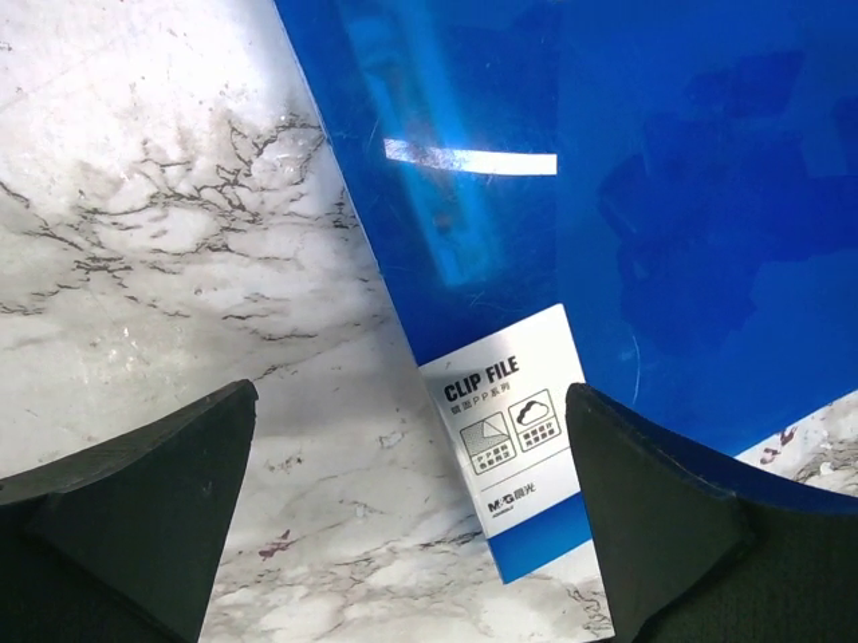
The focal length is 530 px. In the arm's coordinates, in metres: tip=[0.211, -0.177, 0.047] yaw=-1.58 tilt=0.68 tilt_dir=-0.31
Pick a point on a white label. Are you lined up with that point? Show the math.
White label: at (499, 389)
Spot straight below the gripper: (390, 359)
Error right in the image ≈ 0.033 m
Error up in the image ≈ -0.007 m
Image right, in the arm's axes = (cos(yaw), sin(yaw)) = (cos(-1.58), sin(-1.58)) = (-0.009, -1.000)
Image up, in the arm's axes = (-sin(yaw), cos(yaw)) = (1.000, -0.009)
Move = error right * image right + error up * image up = 0.033 * (-0.009, -1.000) + (-0.007) * (1.000, -0.009) = (-0.007, -0.033) m
Goal = tip + move = (0.211, -0.177) + (-0.007, -0.033) = (0.204, -0.210) m
Length of the move = sqrt((-0.007)^2 + (-0.033)^2) = 0.034 m
Lined up (within 0.02 m)? 0.034 >= 0.02, so no
